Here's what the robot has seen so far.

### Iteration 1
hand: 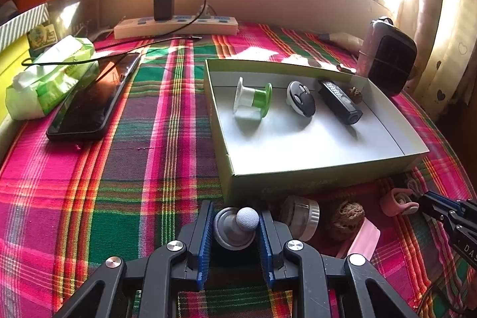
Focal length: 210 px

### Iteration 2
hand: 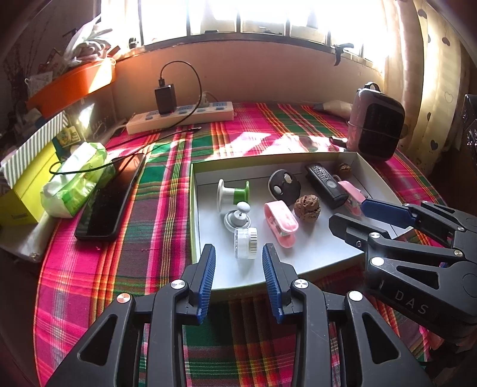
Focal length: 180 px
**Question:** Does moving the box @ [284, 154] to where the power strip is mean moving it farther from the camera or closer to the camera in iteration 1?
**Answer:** farther

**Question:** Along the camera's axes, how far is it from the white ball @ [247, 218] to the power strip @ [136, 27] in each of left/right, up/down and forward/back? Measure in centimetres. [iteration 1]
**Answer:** left 19.8 cm, up 28.1 cm and forward 21.9 cm

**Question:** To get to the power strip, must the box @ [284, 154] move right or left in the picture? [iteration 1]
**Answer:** left

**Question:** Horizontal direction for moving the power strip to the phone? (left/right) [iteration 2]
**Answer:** left

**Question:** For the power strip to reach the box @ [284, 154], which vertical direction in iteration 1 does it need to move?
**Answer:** down

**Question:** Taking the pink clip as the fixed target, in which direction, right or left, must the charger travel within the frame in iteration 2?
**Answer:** right

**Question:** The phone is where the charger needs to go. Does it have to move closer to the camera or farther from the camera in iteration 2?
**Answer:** closer

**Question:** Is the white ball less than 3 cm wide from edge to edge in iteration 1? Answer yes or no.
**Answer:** yes

